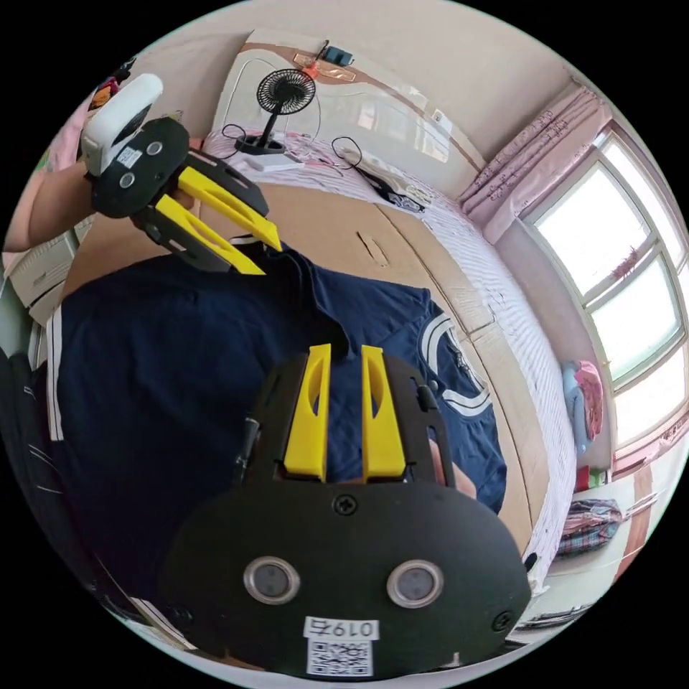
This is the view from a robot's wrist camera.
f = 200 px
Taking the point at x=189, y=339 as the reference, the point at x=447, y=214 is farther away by 140.4 centimeters.
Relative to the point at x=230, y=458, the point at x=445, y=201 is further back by 178.9 centimeters.
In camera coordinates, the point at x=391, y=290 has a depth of 52.3 centimeters.
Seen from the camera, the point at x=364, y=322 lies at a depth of 44.4 centimeters.
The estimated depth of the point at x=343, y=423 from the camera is 32.0 centimeters.
